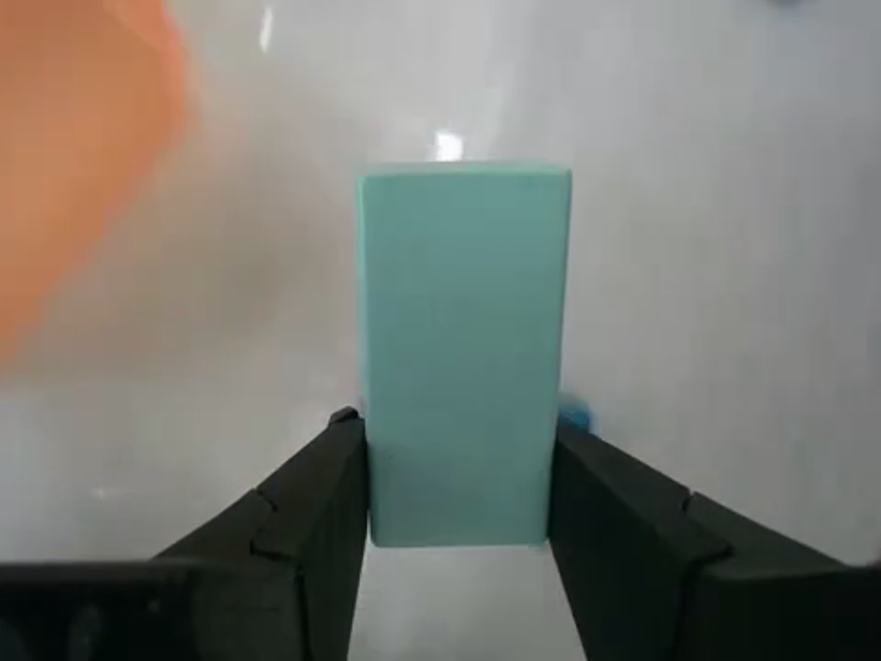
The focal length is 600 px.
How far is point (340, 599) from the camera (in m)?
0.079
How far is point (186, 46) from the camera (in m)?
0.238
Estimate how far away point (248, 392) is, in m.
0.267
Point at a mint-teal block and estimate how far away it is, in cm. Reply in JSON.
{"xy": [463, 221], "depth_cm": 7.8}
